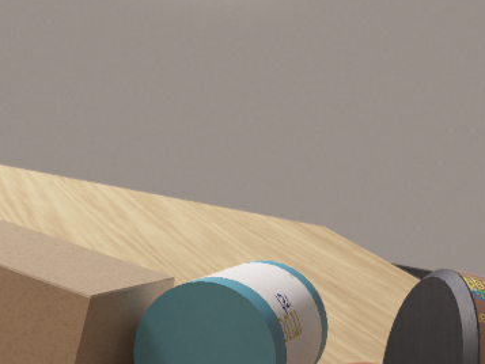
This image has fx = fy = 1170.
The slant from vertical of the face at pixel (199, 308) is 0 deg.
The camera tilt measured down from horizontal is 6 deg.
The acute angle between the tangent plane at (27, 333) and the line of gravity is 0 deg.
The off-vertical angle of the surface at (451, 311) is 1 deg.
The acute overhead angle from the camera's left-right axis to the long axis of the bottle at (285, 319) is 72 deg.
